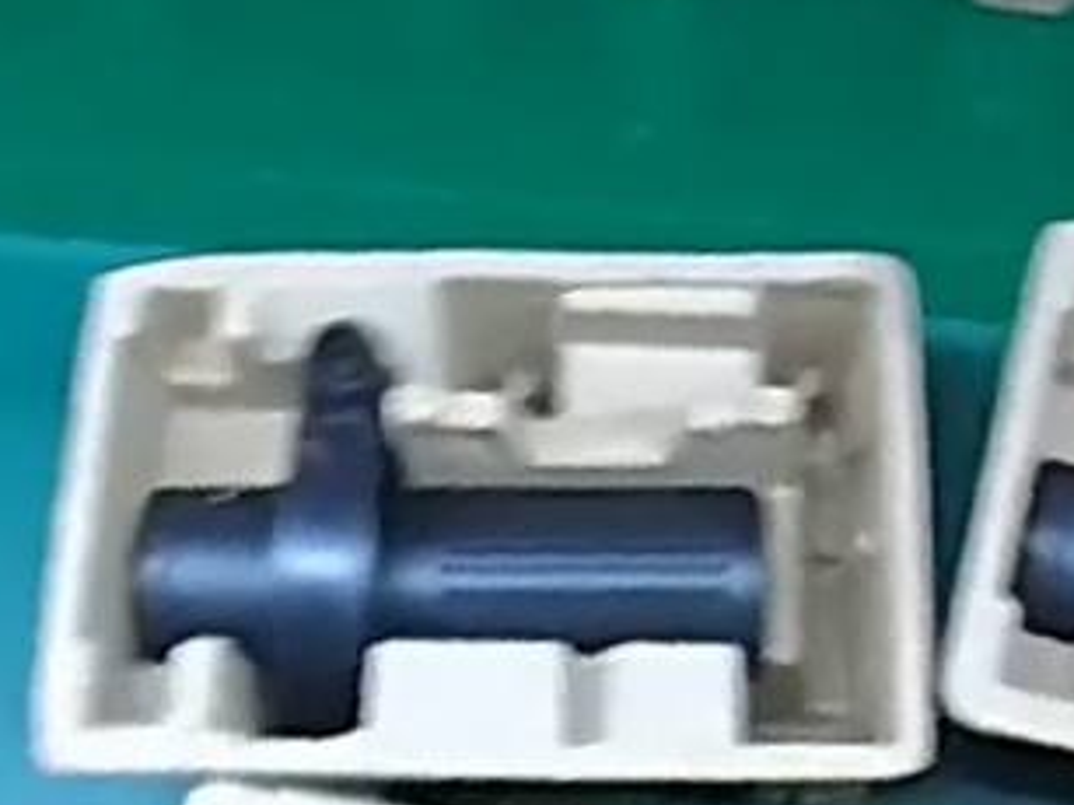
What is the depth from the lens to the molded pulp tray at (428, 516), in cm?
58.8
